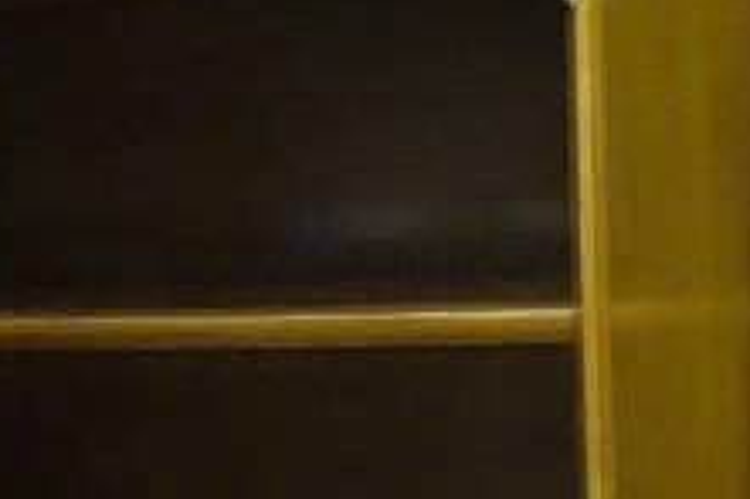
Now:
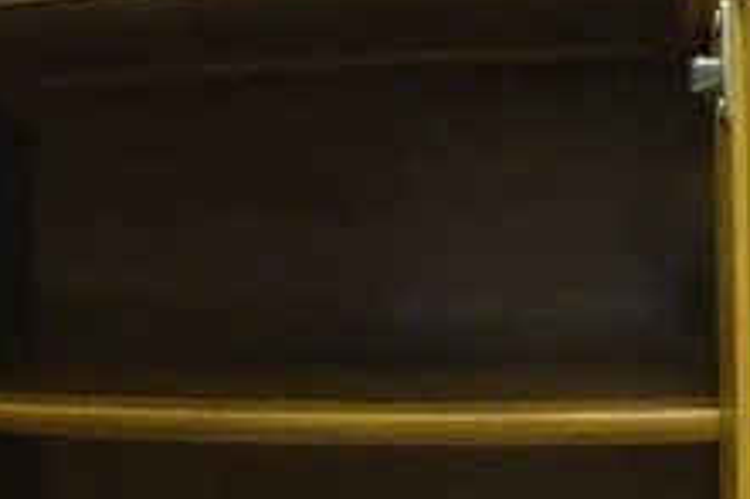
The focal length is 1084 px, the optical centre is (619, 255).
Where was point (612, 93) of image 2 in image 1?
[503, 7]
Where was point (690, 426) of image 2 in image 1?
[543, 325]
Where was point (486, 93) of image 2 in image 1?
[377, 9]
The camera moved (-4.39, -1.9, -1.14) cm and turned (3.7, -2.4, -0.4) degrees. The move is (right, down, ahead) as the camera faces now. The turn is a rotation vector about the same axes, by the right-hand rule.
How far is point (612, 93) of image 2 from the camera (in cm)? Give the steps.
Match in image 1: (503, 7)
Lens distortion: too large to triangulate
Depth by eye: about 77.6 cm
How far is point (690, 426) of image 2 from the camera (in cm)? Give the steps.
Match in image 1: (543, 325)
Lens distortion: too large to triangulate
Depth by eye: about 44.7 cm
